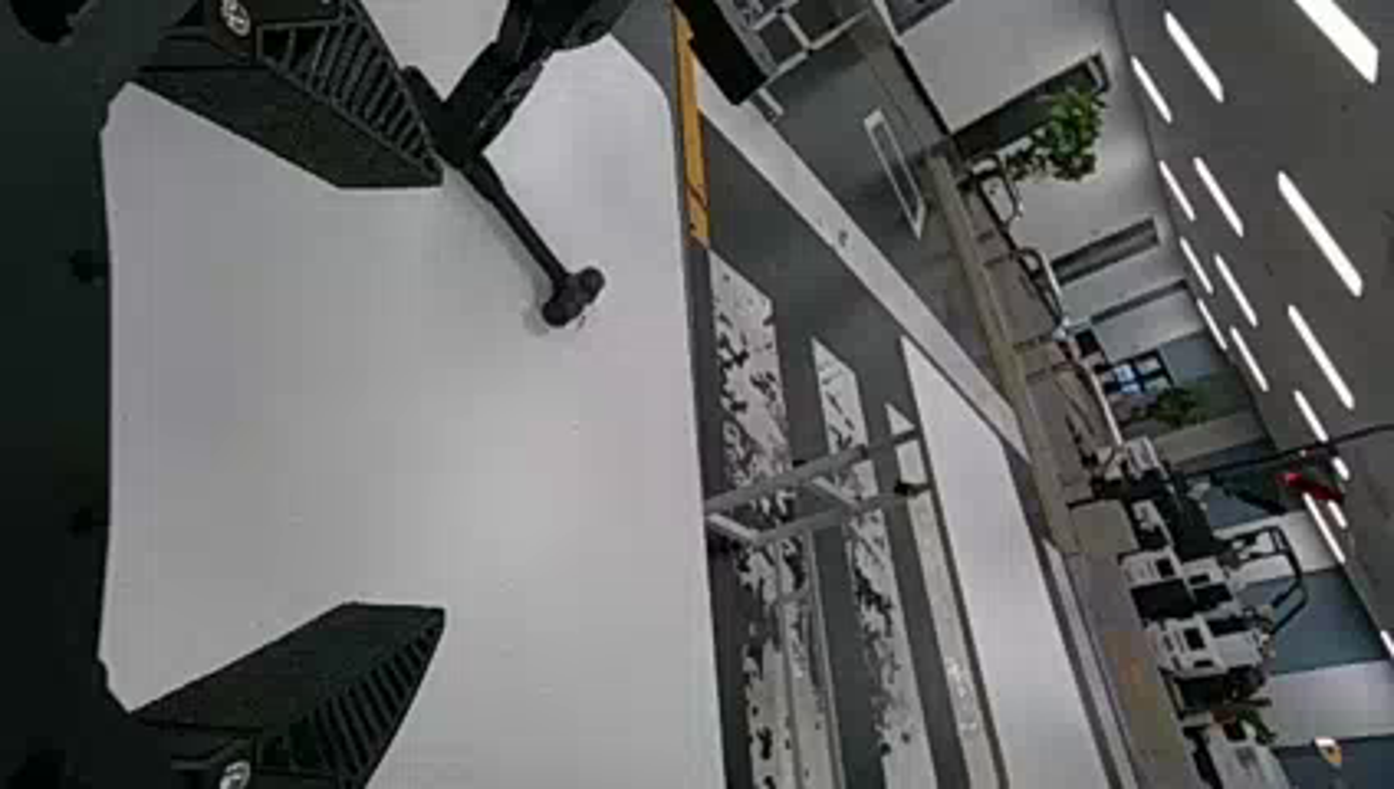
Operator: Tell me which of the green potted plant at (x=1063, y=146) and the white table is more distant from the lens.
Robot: green potted plant
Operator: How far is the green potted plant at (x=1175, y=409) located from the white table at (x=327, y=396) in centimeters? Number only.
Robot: 1108.0
